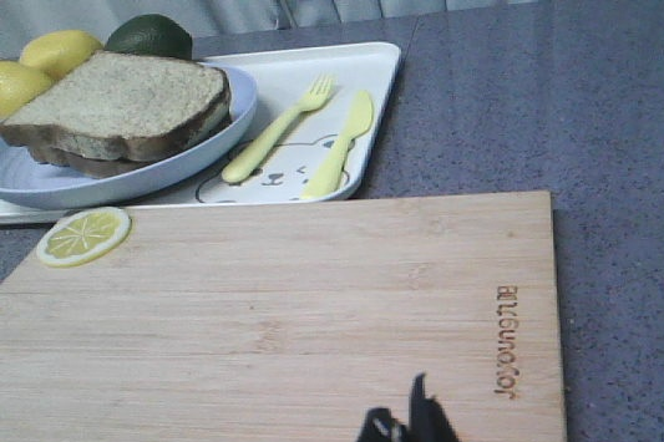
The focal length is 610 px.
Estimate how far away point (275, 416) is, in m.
0.271
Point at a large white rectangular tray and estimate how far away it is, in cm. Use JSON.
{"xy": [283, 74], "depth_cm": 59.4}
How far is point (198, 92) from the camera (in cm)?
44.3
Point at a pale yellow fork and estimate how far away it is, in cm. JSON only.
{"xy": [251, 158], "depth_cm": 46.2}
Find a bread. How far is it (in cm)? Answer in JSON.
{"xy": [131, 108], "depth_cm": 43.4}
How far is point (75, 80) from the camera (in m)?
0.471
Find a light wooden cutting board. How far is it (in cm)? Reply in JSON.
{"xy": [192, 376], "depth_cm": 29.7}
